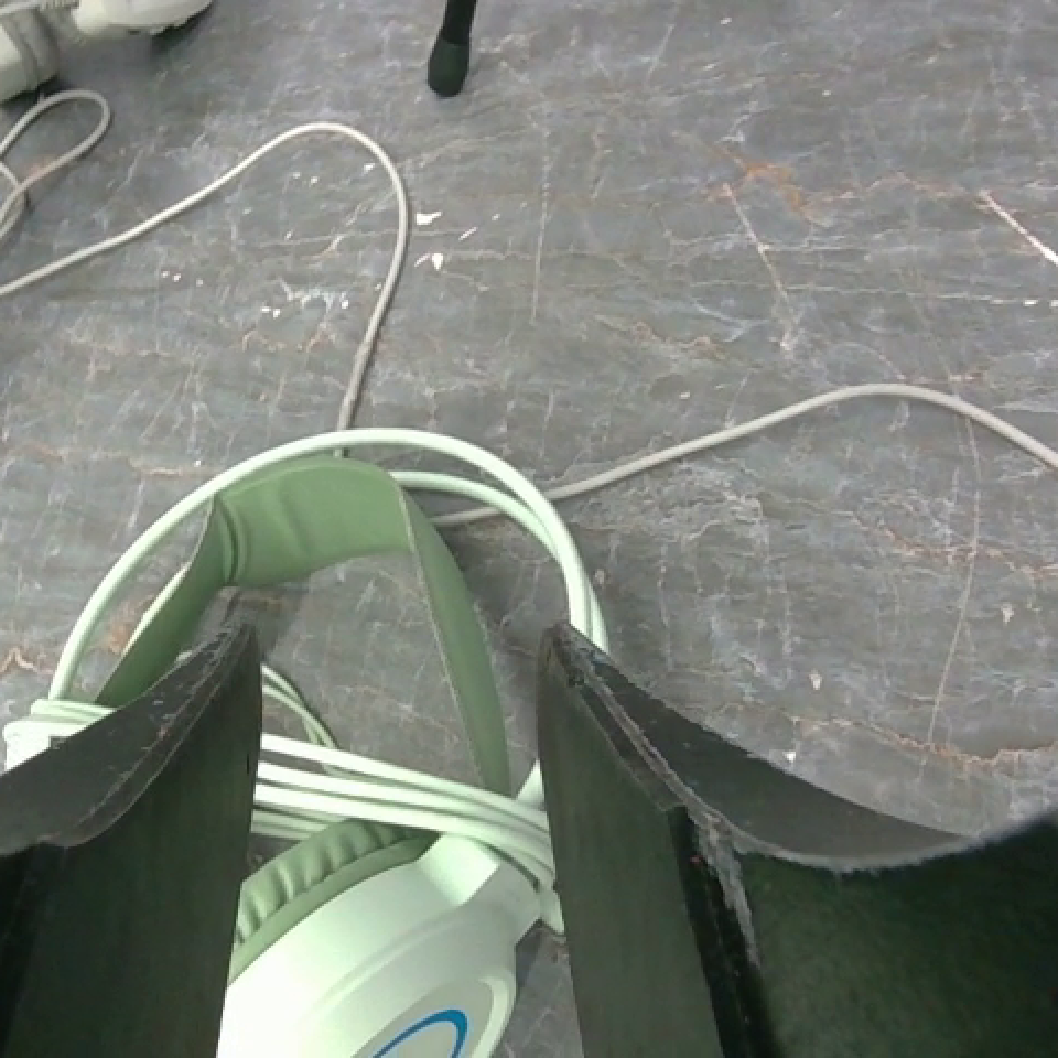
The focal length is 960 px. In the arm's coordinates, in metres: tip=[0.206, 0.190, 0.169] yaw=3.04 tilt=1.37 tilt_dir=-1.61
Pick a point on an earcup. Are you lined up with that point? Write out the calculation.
Earcup: at (355, 849)
Spot straight below the gripper: (555, 820)
Error right in the picture: about -0.035 m
Error up in the picture: about -0.019 m
Picture right, in the arm's axes = (cos(yaw), sin(yaw)) = (cos(3.04), sin(3.04)) = (-0.995, 0.101)
Picture up, in the arm's axes = (-sin(yaw), cos(yaw)) = (-0.101, -0.995)
Move = error right * picture right + error up * picture up = -0.035 * (-0.995, 0.101) + (-0.019) * (-0.101, -0.995) = (0.037, 0.015) m
New position = tip + move = (0.206, 0.190) + (0.037, 0.015) = (0.243, 0.205) m
Length of the move = sqrt(0.037^2 + 0.015^2) = 0.040 m
Lined up (within 0.02 m)? 0.040 >= 0.02, so no
